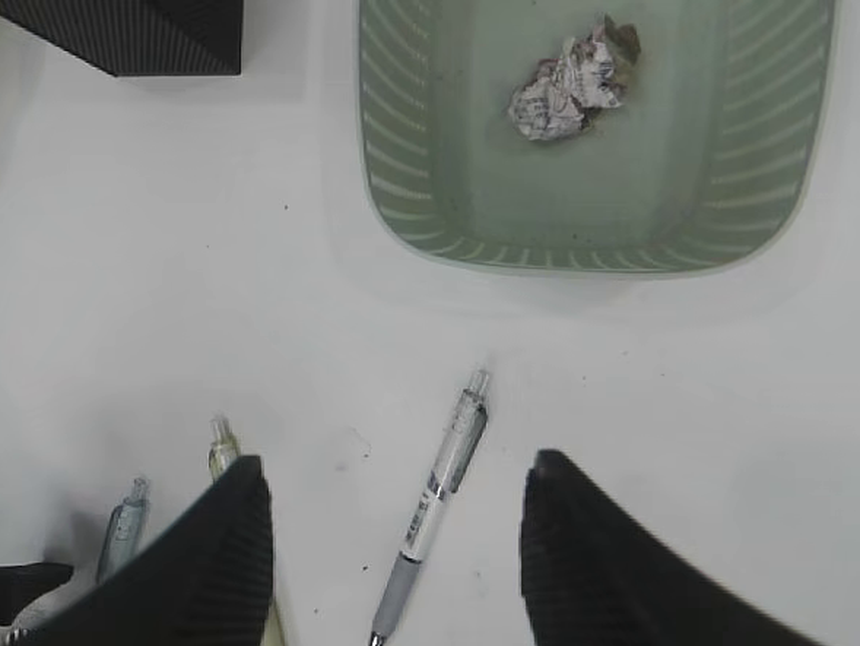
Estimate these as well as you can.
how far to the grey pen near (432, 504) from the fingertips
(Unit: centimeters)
It measures 22.6 cm.
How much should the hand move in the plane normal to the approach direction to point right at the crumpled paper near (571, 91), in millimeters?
Move the gripper 81 mm right and 36 mm up.
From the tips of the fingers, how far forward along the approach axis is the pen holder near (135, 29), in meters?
0.221 m.
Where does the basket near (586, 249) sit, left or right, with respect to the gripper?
Right, as far as I can tell.
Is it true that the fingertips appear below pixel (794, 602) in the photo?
No.
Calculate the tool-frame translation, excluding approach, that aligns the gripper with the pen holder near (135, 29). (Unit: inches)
To line the gripper up with the pen holder near (135, 29) in its own frame, it should move 4.0 in left and 2.4 in up.
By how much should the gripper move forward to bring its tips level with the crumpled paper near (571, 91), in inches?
The crumpled paper near (571, 91): 8.6 in.
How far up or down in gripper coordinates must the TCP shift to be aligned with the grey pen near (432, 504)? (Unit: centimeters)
For the arm to point straight at the grey pen near (432, 504), its up/down shift in the tool frame is 14.5 cm down.
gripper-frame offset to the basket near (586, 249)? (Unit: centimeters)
Using the gripper's own axes, the move from the fingertips to the basket near (586, 249) is 9.1 cm right, 3.0 cm down and 20.5 cm forward.
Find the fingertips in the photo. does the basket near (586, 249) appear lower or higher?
The basket near (586, 249) is higher in the photo.
